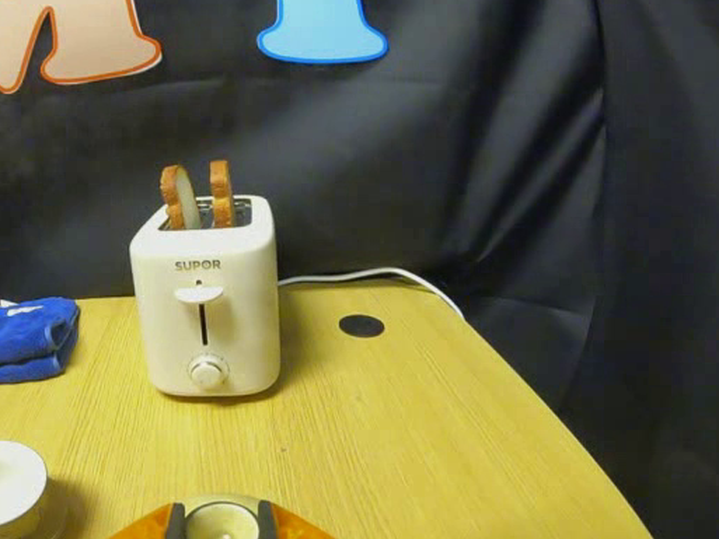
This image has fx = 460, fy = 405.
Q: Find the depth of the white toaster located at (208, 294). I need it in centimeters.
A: The camera is 32.0 cm from the white toaster located at (208, 294).
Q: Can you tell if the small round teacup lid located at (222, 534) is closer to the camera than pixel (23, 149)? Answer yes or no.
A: yes
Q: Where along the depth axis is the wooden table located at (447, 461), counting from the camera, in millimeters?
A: 321 mm or so.
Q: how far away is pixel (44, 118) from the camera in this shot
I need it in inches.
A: I'd say 17.5 in.
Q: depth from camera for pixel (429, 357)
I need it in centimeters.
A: Depth: 47.5 cm.
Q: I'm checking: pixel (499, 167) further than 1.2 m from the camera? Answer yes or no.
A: no
